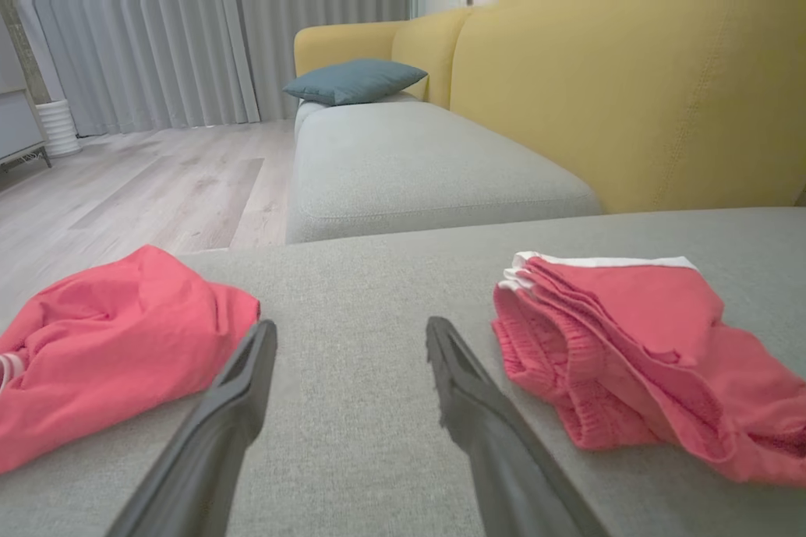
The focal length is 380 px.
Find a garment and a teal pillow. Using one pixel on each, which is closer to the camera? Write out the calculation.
Garment: at (121, 340), depth ≈ 24.0 cm
Teal pillow: at (361, 80), depth ≈ 157.1 cm
Depths: 24.0 < 157.1
Closer: garment
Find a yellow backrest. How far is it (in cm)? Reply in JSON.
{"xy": [676, 96], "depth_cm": 55.0}
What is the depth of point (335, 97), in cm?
153.7
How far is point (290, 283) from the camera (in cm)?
37.9
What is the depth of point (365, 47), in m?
2.506
